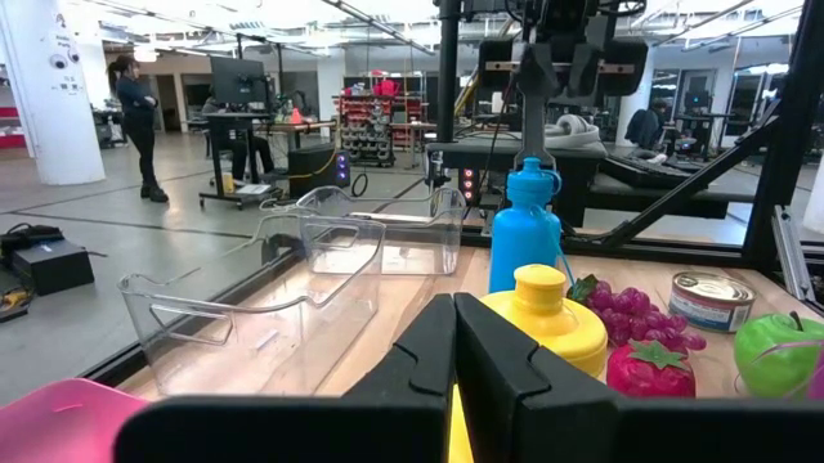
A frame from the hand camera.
If a person described the red strawberry at column 648, row 371 as being to the left of the green apple here, did they make an error?
(1) yes
(2) no

(2)

A robot computes the horizontal offset from the red strawberry at column 648, row 371 to the green apple in image pixels, with x increasing rightward. Is that offset positive or negative?
(1) negative
(2) positive

(2)

